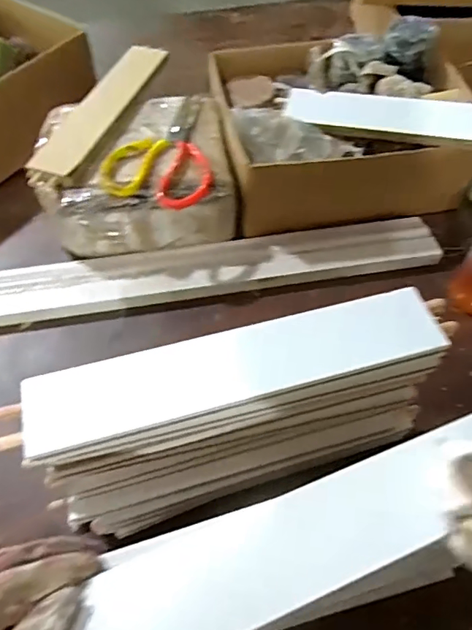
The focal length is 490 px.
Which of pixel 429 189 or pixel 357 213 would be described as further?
pixel 357 213

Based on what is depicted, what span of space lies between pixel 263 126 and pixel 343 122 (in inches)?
3.94

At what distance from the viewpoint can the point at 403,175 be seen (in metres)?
0.658

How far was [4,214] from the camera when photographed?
2.200ft

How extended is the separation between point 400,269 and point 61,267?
0.420 m

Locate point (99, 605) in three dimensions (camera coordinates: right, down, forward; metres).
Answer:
(-0.072, 0.152, 0.258)

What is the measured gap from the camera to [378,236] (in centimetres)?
63.2

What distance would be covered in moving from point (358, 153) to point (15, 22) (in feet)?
1.890

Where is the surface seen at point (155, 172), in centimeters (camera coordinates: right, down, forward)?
(-9.1, -16.1, 55.9)

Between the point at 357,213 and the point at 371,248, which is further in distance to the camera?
the point at 357,213

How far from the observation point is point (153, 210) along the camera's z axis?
0.572 m

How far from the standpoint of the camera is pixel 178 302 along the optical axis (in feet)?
1.923

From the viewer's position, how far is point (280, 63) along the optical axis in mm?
678

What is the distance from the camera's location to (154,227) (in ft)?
1.939

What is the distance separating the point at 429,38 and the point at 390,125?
185 millimetres

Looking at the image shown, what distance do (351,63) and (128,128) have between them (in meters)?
0.307

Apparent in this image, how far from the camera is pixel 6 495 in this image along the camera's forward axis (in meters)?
0.474

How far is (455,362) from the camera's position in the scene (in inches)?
22.33

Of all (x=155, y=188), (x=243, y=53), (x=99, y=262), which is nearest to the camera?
(x=155, y=188)

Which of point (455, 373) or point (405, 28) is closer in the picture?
point (455, 373)

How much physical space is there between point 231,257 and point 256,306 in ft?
0.224

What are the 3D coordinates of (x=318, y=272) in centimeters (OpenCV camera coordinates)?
(10.1, -5.3, 60.5)

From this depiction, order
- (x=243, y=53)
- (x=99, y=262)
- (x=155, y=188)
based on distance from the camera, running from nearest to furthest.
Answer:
(x=155, y=188), (x=99, y=262), (x=243, y=53)
